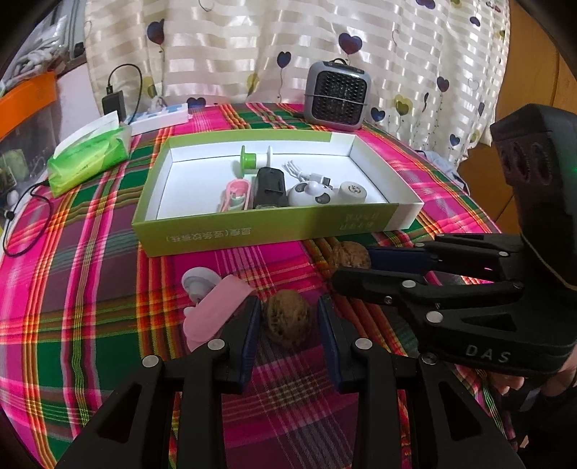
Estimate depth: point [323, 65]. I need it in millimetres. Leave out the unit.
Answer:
287
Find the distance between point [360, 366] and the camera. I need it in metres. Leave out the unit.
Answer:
0.07
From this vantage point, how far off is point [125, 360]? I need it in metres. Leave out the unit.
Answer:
0.09
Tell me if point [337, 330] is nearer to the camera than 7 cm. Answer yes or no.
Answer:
no
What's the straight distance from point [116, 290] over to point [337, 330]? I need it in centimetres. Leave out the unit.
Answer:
15
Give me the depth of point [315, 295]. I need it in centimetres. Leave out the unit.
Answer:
14
